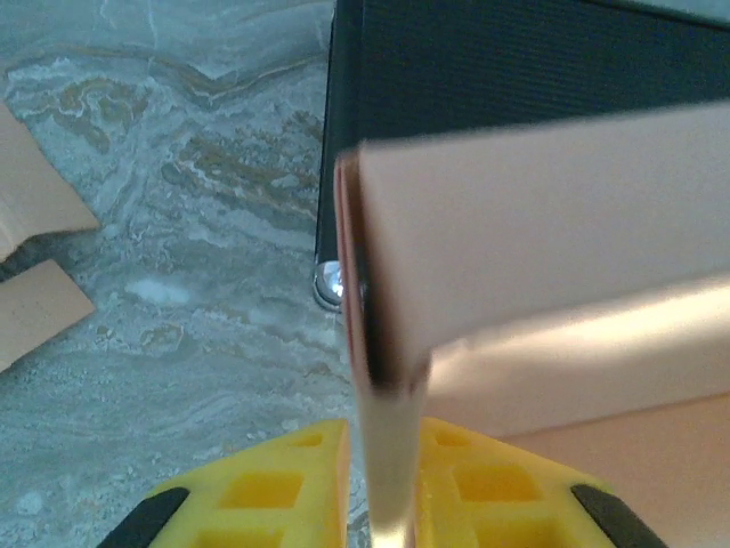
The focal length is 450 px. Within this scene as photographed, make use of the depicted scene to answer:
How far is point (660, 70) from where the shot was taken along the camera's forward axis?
0.267 meters

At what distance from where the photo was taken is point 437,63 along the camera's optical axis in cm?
23.8

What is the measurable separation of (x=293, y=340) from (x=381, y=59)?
15.8cm

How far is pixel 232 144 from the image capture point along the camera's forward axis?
274 millimetres

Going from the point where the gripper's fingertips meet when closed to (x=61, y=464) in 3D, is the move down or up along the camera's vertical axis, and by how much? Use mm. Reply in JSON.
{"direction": "down", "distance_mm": 58}

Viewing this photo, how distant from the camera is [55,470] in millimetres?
216

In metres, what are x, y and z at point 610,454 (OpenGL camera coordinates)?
(0.073, -0.054, -0.134)

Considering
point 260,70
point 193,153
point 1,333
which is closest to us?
point 1,333

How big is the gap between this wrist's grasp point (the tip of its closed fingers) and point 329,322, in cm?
16.8

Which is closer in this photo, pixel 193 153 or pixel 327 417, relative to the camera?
pixel 327 417

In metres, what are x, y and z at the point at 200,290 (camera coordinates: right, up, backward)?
(-0.095, -0.009, -0.250)

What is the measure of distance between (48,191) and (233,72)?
130 millimetres

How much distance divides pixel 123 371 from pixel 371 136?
0.577ft

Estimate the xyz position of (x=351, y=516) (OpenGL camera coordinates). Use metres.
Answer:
(-0.010, -0.128, -0.235)

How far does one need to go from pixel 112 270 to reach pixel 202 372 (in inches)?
2.97

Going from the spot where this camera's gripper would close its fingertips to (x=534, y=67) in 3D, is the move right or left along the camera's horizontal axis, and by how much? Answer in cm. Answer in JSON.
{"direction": "right", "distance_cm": 9.0}

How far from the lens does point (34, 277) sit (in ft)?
0.739

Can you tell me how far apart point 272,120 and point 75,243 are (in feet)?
0.440

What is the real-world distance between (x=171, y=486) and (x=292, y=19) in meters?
0.318

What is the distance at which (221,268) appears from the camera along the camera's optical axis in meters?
0.255

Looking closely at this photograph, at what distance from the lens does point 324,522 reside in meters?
0.058

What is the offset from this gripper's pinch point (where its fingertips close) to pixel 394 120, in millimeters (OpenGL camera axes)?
(10, 112, -131)

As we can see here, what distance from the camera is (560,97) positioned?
0.812ft

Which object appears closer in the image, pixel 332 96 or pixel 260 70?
pixel 332 96

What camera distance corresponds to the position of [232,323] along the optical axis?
0.248m

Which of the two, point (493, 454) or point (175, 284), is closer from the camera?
point (493, 454)

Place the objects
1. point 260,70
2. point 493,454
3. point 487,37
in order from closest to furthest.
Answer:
point 493,454, point 487,37, point 260,70
